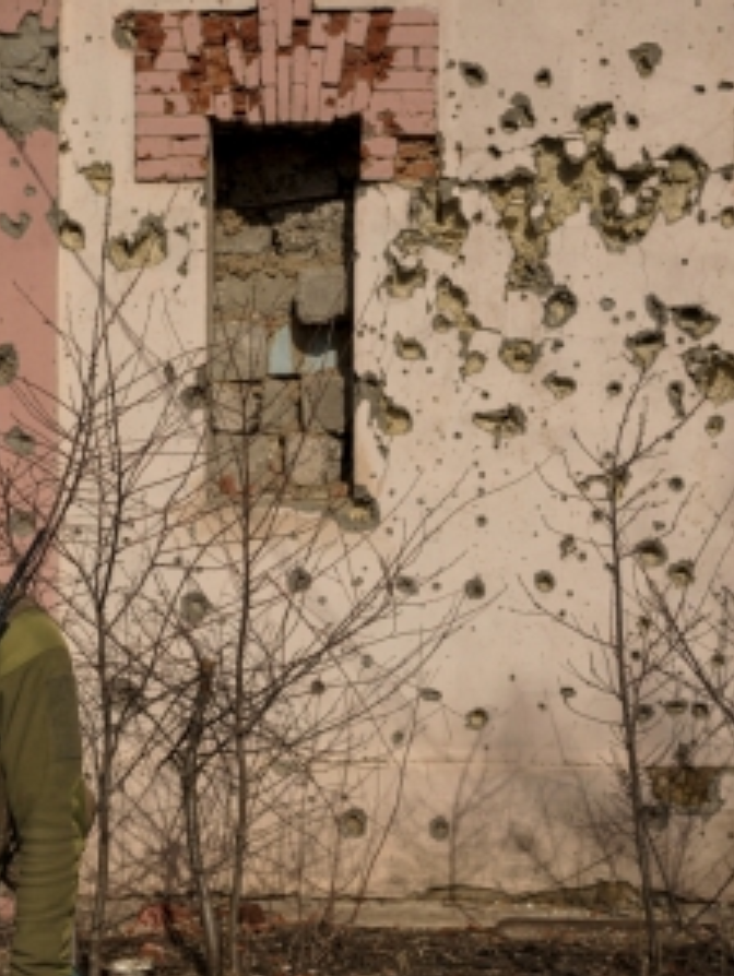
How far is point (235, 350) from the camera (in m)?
5.785
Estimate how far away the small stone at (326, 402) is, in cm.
577.0
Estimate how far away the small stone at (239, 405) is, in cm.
575.8
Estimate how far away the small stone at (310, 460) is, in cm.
577.3
